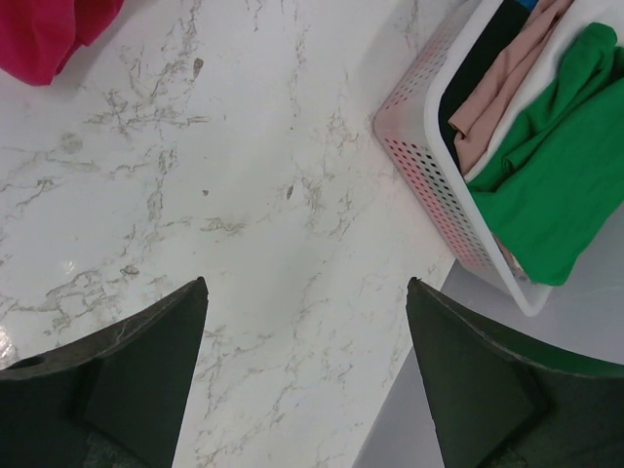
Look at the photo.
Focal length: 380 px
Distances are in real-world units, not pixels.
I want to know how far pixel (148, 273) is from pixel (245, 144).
12.9 centimetres.
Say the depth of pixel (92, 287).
26.7 centimetres.
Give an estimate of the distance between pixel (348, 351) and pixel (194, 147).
27.3 centimetres.
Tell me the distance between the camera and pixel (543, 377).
6.1 centimetres.
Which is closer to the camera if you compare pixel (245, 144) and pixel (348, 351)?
Pixel (245, 144).
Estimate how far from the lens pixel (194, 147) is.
29.6 centimetres.
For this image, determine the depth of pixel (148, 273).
28.9 centimetres.
